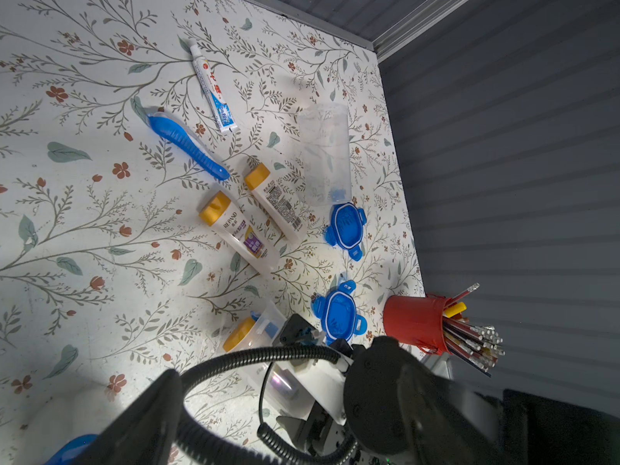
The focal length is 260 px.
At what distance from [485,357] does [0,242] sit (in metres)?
0.60

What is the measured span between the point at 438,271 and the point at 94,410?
72.5 centimetres

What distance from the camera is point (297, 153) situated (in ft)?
1.43

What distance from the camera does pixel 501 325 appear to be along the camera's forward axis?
25.24 inches

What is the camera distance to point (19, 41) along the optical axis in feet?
0.69

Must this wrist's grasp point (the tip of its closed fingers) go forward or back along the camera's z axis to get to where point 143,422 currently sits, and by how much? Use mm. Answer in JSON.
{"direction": "back", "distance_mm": 28}

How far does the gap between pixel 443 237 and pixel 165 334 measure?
652 mm

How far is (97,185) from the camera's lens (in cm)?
23.8

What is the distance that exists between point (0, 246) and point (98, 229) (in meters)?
0.07

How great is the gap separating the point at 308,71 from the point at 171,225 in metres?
0.36

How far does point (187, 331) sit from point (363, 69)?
0.61 metres

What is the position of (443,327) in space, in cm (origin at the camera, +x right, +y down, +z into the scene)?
(23.0, 15.5, 48.0)

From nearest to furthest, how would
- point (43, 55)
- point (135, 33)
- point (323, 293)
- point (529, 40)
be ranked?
point (43, 55) → point (135, 33) → point (323, 293) → point (529, 40)

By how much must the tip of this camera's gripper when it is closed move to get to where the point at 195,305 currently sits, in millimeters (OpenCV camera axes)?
(-125, 30, 198)

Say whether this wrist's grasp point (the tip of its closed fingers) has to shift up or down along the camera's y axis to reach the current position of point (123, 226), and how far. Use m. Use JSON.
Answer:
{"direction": "up", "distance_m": 0.057}

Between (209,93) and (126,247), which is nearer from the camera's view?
(126,247)

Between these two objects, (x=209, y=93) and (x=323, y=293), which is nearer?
(x=209, y=93)

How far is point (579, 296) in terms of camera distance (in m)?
0.54

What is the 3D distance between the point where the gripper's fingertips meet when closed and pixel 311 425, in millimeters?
172

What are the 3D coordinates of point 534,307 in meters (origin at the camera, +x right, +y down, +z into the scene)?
(0.467, 0.147, 0.593)

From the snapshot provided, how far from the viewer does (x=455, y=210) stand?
0.66 meters

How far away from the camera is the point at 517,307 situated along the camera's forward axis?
24.12 inches

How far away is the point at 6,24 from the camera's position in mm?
204

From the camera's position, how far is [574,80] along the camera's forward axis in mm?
493

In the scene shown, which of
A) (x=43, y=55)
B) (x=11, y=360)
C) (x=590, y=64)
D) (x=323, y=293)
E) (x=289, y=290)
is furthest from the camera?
(x=590, y=64)

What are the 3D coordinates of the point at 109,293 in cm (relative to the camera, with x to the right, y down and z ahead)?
(-19.7, 5.6, 23.6)

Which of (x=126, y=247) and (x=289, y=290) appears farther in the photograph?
(x=289, y=290)
